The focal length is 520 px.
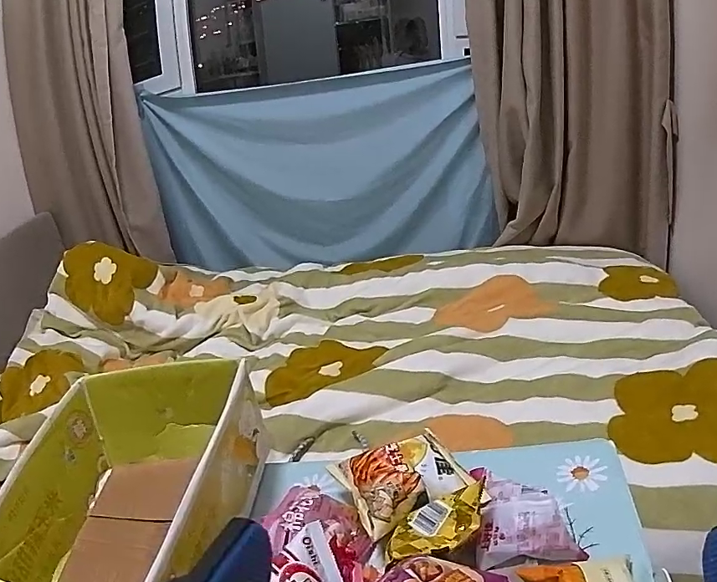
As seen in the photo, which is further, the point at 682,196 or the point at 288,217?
the point at 288,217

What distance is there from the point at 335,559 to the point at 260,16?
1.71m

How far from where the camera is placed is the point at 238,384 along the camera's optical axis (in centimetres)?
51.4

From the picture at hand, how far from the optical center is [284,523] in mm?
399

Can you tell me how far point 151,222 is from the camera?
167.2cm

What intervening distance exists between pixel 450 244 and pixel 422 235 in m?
0.10

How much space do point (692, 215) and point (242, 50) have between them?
1.53m

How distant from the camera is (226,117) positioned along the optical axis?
1.68 metres

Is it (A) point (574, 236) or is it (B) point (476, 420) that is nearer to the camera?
(B) point (476, 420)

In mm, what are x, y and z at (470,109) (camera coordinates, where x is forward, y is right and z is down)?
(1576, 333, -600)

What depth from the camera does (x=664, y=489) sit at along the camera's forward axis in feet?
1.97

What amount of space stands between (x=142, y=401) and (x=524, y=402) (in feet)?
2.04

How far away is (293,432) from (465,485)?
510 mm

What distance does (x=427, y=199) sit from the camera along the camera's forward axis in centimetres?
173.1

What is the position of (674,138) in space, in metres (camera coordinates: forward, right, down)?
(1.272, 0.893, -0.497)

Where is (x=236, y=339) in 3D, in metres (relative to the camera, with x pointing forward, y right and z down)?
(1.250, -0.305, 0.111)

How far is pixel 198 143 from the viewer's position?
1.72 metres

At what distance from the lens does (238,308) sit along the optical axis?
4.303ft

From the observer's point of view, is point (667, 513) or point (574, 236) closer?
point (667, 513)

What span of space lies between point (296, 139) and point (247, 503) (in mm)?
1409

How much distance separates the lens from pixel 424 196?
1.73 meters

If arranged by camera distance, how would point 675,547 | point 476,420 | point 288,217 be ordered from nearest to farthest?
point 675,547 → point 476,420 → point 288,217

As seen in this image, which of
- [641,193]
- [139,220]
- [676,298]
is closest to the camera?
[676,298]
